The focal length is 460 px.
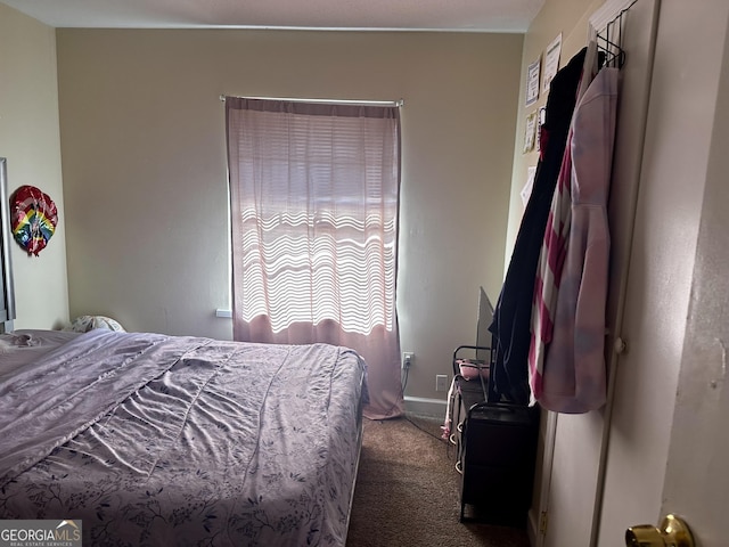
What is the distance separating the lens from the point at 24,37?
2.79 m

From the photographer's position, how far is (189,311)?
3.25 meters

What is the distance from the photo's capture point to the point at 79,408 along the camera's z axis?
1822 millimetres

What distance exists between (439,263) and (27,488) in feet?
7.76

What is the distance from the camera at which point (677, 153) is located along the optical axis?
998mm

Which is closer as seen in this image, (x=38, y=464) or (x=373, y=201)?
(x=38, y=464)

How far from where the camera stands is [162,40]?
298cm

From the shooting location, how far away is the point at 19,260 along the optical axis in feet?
9.28

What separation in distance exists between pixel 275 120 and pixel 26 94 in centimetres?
150

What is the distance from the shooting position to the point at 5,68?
265cm

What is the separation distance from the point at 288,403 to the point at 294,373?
32 centimetres

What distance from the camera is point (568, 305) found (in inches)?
50.8

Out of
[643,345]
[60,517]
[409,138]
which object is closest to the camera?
[643,345]

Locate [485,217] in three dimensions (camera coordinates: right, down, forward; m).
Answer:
(0.78, -0.36, 2.98)

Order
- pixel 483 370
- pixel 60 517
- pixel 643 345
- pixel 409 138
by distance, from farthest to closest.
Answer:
1. pixel 409 138
2. pixel 483 370
3. pixel 60 517
4. pixel 643 345

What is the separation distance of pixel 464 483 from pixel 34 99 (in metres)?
3.33

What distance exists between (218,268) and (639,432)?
270 centimetres

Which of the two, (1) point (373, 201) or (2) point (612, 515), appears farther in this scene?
(1) point (373, 201)

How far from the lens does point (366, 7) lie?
254 cm

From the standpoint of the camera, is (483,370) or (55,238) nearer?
(483,370)

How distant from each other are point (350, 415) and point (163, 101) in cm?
240

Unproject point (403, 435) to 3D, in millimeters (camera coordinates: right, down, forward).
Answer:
(249, 1030, 2936)

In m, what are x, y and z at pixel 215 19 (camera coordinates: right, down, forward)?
(-0.90, -1.54, 2.81)
